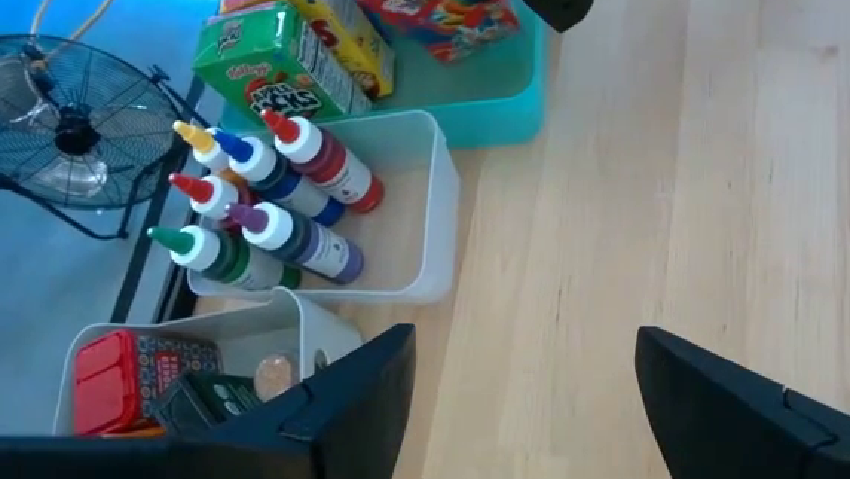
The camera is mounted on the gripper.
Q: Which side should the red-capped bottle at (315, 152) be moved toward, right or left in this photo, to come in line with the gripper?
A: right
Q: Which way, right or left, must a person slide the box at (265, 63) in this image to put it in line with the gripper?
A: right
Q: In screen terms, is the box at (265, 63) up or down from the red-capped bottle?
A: up
